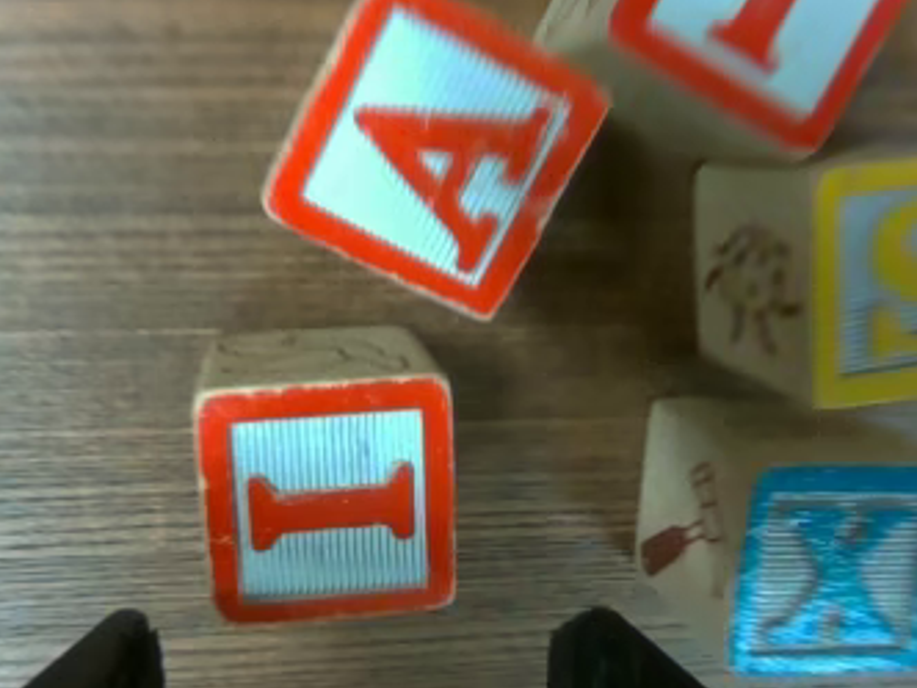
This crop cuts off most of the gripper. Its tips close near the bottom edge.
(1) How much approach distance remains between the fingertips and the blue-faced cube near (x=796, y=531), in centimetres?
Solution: 2.0 cm
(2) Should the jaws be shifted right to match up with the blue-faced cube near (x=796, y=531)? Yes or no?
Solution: Yes
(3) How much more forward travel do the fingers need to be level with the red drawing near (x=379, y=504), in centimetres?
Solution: 1.6 cm
